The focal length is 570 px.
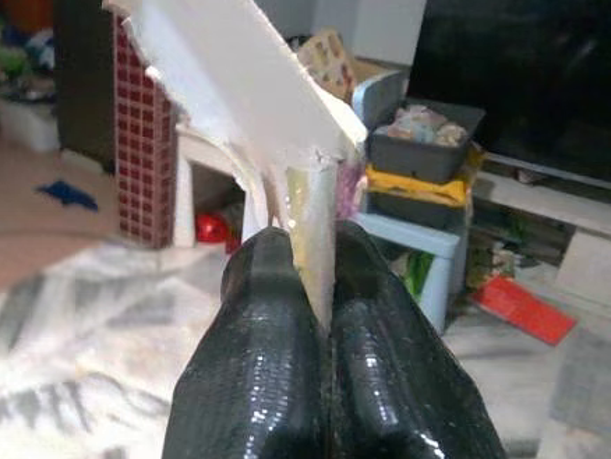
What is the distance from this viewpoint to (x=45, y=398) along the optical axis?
1.154 m

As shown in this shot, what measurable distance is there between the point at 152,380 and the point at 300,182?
1283mm

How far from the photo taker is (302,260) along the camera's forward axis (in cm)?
7.0

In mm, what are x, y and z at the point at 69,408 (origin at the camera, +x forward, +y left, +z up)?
(1145, 500, -377)

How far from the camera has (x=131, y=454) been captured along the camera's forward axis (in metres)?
1.083

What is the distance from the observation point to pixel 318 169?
2.85 inches

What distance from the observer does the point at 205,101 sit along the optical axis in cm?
10.2

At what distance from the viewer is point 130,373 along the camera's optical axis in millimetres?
1263

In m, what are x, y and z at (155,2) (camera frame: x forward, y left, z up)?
(0.093, 0.026, 0.039)

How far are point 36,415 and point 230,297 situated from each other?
1236mm

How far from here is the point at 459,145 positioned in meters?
1.406

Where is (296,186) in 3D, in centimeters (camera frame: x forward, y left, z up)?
(7.3, 0.1, 0.6)

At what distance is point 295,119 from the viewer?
0.256 feet

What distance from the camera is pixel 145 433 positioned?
3.709ft

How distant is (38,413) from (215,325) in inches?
48.74

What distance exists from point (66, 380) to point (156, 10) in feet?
4.190
